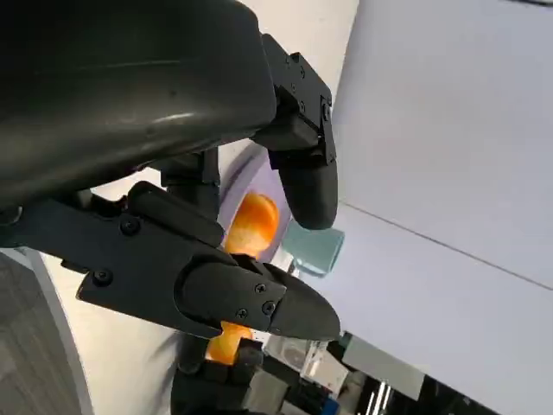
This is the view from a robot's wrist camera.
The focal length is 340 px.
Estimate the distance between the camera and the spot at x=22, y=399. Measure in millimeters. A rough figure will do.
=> Approx. 1111 millimetres
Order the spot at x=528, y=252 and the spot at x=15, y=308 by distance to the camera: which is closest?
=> The spot at x=528, y=252
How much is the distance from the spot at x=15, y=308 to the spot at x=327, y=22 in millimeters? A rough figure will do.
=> Approx. 1123 millimetres
